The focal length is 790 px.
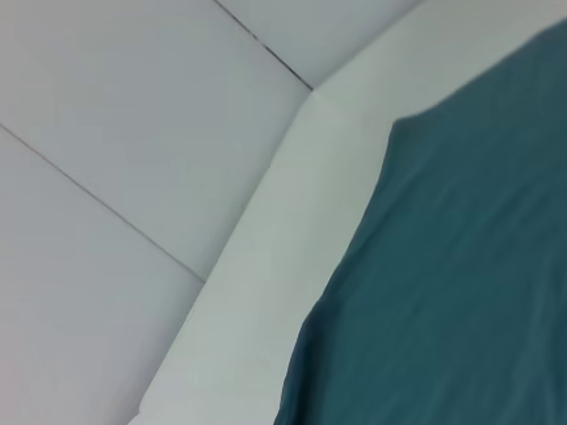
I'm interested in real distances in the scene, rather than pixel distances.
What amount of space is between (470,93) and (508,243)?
0.784 feet

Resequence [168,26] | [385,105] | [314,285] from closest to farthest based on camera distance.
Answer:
[314,285] < [385,105] < [168,26]

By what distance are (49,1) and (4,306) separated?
40.7 cm

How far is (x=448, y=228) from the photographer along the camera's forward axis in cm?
58.2

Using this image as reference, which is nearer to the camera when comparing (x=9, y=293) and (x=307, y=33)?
(x=9, y=293)

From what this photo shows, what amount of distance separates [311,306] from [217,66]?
22.64 inches

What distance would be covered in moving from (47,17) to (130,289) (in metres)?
0.37

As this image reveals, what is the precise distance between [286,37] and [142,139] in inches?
11.25

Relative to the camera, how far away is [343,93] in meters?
1.09

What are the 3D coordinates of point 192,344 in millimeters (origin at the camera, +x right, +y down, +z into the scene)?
(-105, 152, 908)

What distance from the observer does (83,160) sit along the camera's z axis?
100.9 centimetres

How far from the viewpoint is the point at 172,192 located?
1.07 metres

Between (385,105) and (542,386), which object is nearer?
(542,386)

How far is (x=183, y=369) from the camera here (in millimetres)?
876

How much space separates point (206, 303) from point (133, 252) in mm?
121

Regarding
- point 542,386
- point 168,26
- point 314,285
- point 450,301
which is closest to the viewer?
point 542,386

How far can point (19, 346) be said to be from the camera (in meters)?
0.90

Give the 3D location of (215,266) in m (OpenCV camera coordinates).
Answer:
(-0.089, 0.072, 1.047)

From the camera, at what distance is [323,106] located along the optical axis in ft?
3.71

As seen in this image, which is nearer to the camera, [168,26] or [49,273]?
[49,273]

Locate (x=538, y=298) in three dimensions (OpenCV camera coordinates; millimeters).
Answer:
(141, 48, 442)

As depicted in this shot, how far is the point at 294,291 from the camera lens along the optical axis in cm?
75.5

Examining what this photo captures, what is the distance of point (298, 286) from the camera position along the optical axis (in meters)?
0.76
